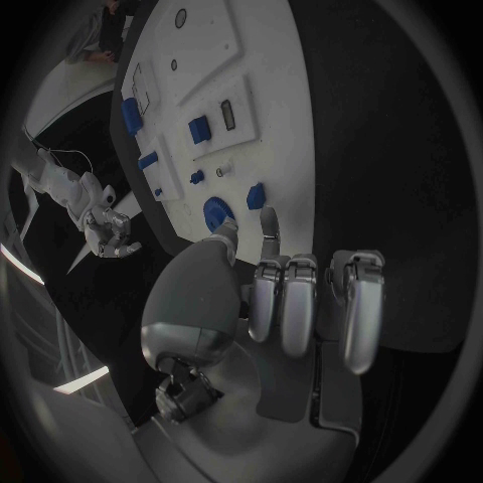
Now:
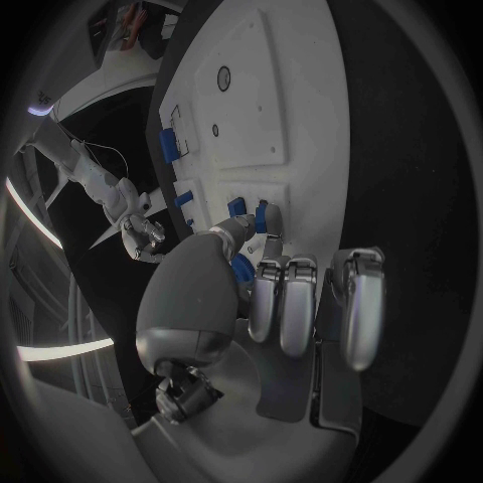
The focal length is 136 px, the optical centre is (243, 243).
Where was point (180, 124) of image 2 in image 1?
[141, 79]
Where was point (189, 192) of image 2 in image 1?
[153, 153]
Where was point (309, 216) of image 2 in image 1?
[274, 96]
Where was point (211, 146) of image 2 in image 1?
[171, 85]
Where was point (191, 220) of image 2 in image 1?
[159, 190]
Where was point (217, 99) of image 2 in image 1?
[175, 35]
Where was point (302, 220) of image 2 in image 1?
[268, 105]
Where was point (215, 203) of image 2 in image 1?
[180, 151]
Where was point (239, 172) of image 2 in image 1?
[200, 95]
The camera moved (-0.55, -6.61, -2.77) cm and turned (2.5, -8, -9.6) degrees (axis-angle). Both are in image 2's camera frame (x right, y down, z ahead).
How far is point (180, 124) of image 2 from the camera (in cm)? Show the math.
In image 1: (141, 79)
Lens distortion: too large to triangulate
Depth ≈ 16.6 cm
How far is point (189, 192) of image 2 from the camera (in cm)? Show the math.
In image 1: (153, 153)
Lens distortion: too large to triangulate
Depth ≈ 24.9 cm
